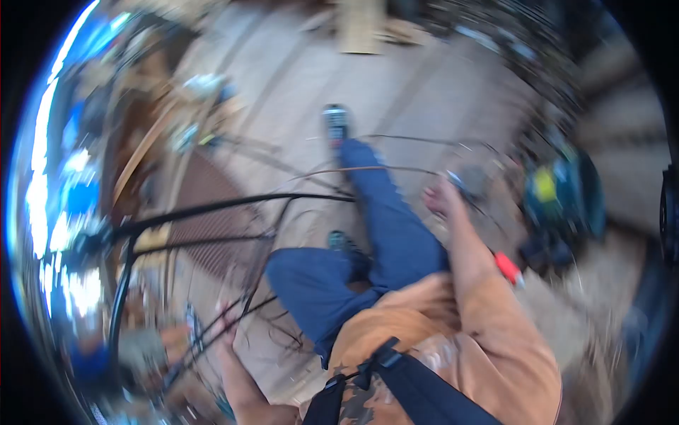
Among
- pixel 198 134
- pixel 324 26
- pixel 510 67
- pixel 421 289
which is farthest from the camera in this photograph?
pixel 198 134

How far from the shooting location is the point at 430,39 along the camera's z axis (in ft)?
2.157

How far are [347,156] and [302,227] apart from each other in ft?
1.336

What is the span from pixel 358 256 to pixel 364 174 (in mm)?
310

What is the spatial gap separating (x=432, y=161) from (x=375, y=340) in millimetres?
671

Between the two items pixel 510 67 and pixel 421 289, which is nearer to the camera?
pixel 421 289

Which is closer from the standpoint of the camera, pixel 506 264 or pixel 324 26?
pixel 506 264

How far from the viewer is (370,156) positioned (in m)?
0.712

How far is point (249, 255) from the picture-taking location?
0.496 meters

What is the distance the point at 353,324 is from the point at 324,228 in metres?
0.574

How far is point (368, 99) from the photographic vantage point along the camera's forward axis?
77.4 centimetres

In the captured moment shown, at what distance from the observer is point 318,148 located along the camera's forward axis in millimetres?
832

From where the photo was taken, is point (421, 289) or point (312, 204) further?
point (312, 204)

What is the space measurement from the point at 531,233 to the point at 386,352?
743 millimetres

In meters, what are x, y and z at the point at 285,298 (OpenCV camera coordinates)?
(-0.152, 0.200, 0.508)

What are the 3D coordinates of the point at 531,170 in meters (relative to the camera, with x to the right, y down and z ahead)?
(0.862, -0.227, 0.716)

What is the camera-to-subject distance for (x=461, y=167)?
0.745 metres

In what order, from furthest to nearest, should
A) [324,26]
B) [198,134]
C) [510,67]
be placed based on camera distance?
[198,134]
[324,26]
[510,67]

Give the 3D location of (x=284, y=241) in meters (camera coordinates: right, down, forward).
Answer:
(-0.295, 0.108, 1.014)

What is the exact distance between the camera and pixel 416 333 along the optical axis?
1.020 feet

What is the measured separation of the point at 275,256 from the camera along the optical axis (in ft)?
1.664

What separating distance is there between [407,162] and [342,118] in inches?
12.46

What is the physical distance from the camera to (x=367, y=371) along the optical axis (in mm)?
256
